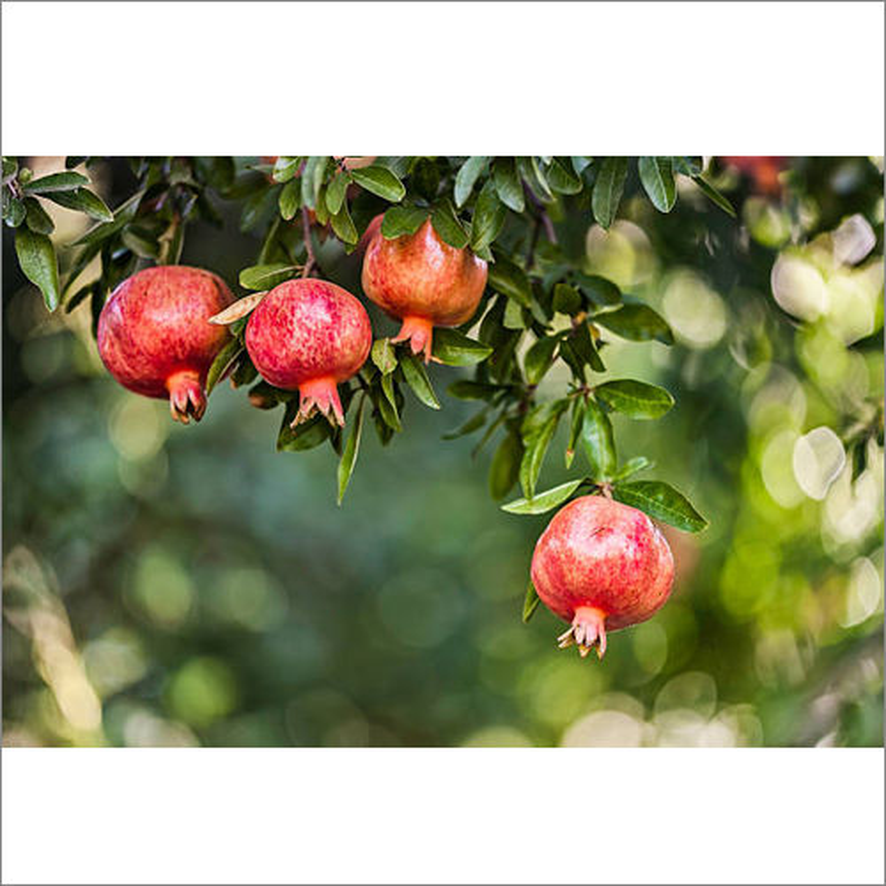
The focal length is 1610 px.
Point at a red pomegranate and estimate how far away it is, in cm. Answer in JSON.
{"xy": [165, 335], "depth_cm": 92.0}
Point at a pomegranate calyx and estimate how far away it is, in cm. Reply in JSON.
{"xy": [585, 631], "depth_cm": 87.3}
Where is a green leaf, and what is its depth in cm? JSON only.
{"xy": [351, 450], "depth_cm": 95.8}
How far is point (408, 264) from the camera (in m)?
0.914
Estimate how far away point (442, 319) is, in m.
0.938
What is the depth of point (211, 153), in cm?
111.6
